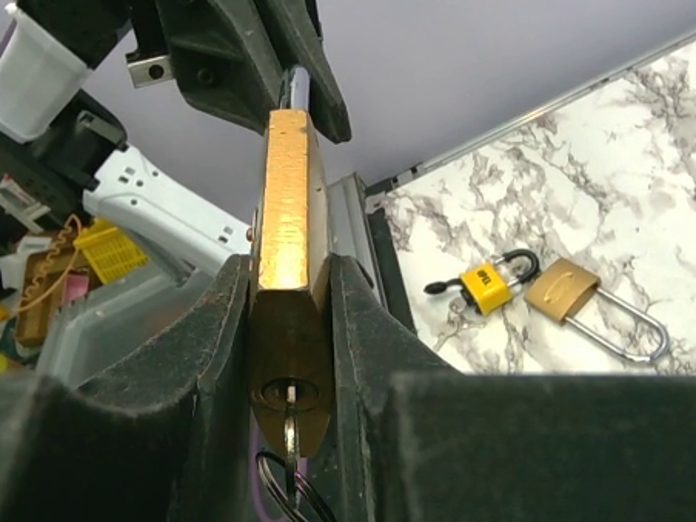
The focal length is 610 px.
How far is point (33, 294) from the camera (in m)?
2.142
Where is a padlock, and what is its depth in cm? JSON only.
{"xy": [484, 291], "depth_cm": 58.7}
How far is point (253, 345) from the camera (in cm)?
10.1
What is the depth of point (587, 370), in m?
0.526
